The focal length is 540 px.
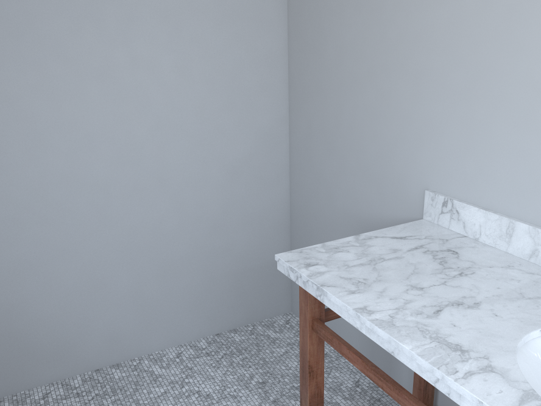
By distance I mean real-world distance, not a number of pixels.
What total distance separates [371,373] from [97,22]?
1.72m

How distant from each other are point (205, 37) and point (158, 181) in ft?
2.26

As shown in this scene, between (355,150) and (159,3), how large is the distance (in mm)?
1039

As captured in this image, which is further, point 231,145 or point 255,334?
point 255,334

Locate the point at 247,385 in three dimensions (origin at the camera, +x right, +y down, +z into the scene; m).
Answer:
(-0.11, 0.84, 2.46)

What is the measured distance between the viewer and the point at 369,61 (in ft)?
6.97

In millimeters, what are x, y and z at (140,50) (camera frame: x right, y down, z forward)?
(-555, -648, 2315)

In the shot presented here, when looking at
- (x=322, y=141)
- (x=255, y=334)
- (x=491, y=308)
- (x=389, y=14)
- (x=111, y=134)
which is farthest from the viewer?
(x=255, y=334)

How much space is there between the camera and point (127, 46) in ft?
7.49

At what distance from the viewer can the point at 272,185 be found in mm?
2807

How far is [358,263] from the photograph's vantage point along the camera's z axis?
1.62 m

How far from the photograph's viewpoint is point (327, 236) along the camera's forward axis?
261 centimetres

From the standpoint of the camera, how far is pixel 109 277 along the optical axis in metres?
2.51

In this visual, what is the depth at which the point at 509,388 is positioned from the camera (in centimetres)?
105

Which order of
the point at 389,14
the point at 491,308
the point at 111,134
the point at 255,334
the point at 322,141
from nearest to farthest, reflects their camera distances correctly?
the point at 491,308, the point at 389,14, the point at 111,134, the point at 322,141, the point at 255,334

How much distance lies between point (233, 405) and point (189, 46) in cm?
159

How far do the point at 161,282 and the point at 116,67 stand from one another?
1.03 m

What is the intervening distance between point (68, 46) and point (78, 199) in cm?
64

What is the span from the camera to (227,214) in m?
2.72

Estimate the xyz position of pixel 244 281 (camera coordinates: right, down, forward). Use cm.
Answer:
(-14, 42, 288)

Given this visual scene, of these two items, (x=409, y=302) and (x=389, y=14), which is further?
(x=389, y=14)

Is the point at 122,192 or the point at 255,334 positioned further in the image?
the point at 255,334

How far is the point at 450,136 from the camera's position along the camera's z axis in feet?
5.98
